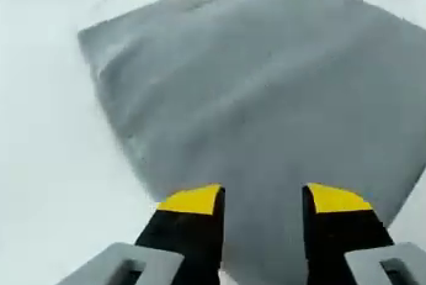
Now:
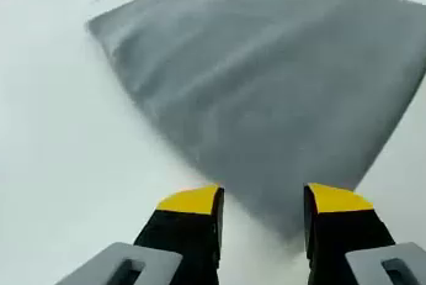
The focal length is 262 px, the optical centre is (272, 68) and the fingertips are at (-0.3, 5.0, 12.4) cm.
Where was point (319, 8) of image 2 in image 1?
[334, 32]
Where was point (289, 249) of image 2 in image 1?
out of view
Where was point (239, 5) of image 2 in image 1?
[246, 26]
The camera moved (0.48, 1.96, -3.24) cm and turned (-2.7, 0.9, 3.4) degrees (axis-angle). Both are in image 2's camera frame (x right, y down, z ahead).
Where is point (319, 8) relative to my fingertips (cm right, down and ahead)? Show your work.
Same point in image 1: (334, 32)
Lens distortion: small
Without the rotation = (334, 32) rotated by (2.7, -0.9, -3.4) degrees = (328, 16)
Disparity in x = 328 - 319 = 9 px, too small to triangulate
Depth ≈ 31.9 cm
Right of the camera ≈ 5.9 cm
Down from the camera ≈ -7.5 cm
Offset = (right, down, depth) - fingertips = (5.9, -7.5, 31.9) - (-0.3, 5.0, 12.4) = (6.2, -12.5, 19.5) cm
Would closing now pinch that exact spot? no
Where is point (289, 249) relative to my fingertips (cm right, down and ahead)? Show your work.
Same point in image 1: out of view, so can't triangulate
Depth ≈ 13.0 cm
Right of the camera ≈ 1.0 cm
Down from the camera ≈ 10.9 cm
Offset = (right, down, depth) - fingertips = (1.0, 10.9, 13.0) - (-0.3, 5.0, 12.4) = (1.3, 5.9, 0.6) cm
Would closing now pinch that exact spot? no
